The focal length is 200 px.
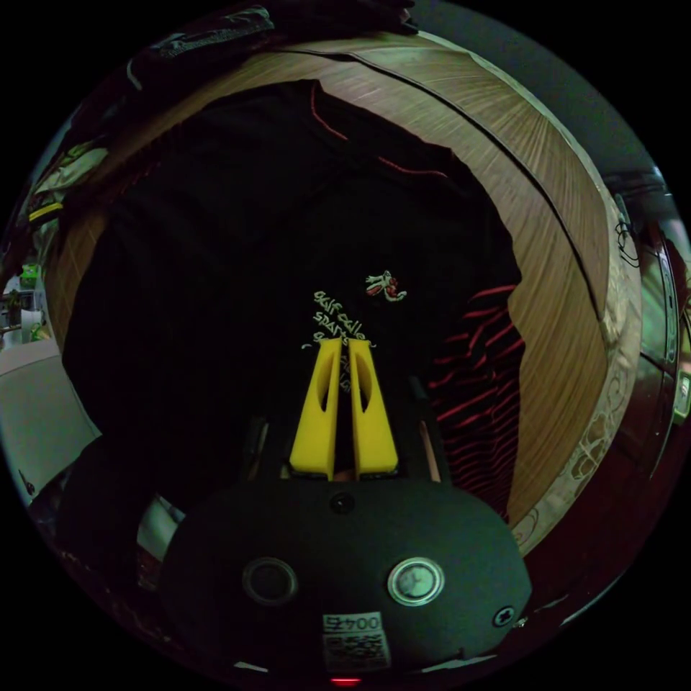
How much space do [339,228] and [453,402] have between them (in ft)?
0.761

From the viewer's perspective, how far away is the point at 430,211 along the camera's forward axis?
0.188m

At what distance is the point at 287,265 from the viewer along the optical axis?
0.184m

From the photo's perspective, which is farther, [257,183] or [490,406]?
[490,406]

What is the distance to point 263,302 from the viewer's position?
0.187 meters

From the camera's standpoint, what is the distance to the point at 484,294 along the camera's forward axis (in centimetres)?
20.1

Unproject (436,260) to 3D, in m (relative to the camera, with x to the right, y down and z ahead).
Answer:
(0.097, -0.098, 0.195)

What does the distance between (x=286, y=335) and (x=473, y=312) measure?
0.683 ft

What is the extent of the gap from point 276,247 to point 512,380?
0.354 meters

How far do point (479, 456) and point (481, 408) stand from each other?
0.097 meters

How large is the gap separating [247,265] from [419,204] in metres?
0.202

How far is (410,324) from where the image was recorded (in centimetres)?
20.3

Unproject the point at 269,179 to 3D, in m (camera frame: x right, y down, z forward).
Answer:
(-0.087, -0.188, 0.163)

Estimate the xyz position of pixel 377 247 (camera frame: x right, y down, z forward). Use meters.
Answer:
(0.030, -0.105, 0.189)

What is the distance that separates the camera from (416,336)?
0.205m

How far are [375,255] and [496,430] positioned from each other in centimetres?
30.4

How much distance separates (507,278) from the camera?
19.8 cm

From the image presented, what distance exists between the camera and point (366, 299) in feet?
0.645

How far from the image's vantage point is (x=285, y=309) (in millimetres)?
191
